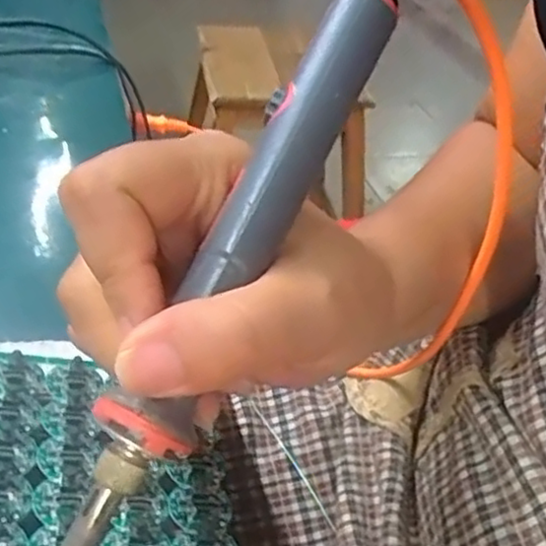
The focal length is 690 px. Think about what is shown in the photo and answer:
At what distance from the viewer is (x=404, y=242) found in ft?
0.863

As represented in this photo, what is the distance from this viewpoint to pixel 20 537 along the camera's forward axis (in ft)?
0.646

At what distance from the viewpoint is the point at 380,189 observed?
2138 mm

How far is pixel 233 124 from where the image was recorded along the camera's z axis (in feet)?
3.759

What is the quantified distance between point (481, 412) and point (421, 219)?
0.093 metres

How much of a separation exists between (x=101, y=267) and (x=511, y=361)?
0.216 metres

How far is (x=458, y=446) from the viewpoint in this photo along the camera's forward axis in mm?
318

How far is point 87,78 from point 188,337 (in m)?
0.472

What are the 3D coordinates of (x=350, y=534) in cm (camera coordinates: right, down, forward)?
(3.9, 13.2, 33.5)

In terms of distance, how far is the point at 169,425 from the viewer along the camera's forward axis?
16.4 centimetres

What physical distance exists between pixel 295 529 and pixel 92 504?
22.3cm

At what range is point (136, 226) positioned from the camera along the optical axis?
0.170 meters

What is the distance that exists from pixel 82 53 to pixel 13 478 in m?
0.467

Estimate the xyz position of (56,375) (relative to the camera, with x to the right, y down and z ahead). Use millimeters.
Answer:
(-83, 39, 257)

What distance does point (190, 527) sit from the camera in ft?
0.709

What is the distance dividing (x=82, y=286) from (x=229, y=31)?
4.169 ft

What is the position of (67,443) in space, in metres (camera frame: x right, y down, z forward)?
(-0.071, 0.059, 0.229)

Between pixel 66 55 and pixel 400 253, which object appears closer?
pixel 400 253

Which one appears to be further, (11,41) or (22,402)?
(11,41)

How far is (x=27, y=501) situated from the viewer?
0.683ft
